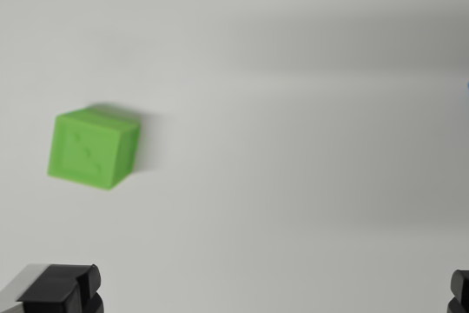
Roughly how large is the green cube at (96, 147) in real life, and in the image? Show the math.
True span: about 7.1 cm
Edge pixels: (53, 139), (134, 155)
Span in the image = sqrt((134 - 53)^2 + (155 - 139)^2) = 83 px
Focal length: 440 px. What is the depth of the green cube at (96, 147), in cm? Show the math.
Distance from the camera = focal length * true span / span in the image = 440 * 7.1 / 83 = 37.6 cm
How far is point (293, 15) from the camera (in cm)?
40.3
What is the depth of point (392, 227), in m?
0.445
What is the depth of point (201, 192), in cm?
44.0
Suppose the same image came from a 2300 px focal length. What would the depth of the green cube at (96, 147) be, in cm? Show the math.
Distance from the camera = focal length * true span / span in the image = 2300 * 7.1 / 83 = 196.7 cm
